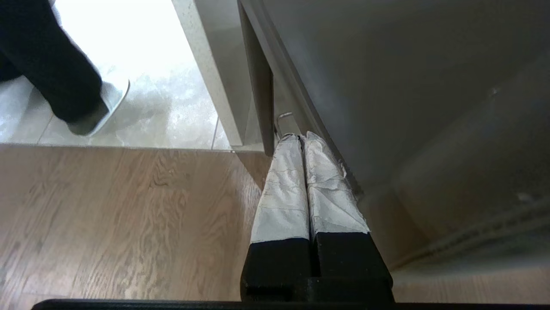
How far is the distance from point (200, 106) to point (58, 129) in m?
0.505

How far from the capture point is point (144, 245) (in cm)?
77.1

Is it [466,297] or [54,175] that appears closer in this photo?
[466,297]

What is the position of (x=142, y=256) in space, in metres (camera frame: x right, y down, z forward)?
(-0.362, 0.268, 0.758)

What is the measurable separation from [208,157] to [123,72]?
1.770ft

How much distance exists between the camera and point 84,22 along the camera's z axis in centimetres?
123.2

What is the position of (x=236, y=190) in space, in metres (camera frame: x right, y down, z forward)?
(-0.117, 0.094, 0.827)

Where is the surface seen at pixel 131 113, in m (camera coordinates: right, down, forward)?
(-0.509, -0.159, 0.985)

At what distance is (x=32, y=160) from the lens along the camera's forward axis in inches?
36.19

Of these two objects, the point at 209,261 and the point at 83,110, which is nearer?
the point at 209,261

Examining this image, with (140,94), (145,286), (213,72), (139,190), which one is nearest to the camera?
(213,72)

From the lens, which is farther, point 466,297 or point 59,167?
point 59,167

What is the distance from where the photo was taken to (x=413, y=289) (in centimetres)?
67.6

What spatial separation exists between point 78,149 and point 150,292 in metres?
0.549

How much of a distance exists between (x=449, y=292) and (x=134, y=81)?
1.199 meters

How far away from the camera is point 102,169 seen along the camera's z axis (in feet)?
2.912

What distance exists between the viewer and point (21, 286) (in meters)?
0.744

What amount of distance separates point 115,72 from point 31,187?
0.494 meters

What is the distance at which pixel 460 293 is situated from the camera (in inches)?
26.26

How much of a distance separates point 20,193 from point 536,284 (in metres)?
1.450

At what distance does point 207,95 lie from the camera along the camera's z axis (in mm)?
1006

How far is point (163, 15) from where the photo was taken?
1.230m

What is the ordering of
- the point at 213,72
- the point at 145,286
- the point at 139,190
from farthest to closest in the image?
the point at 139,190
the point at 145,286
the point at 213,72
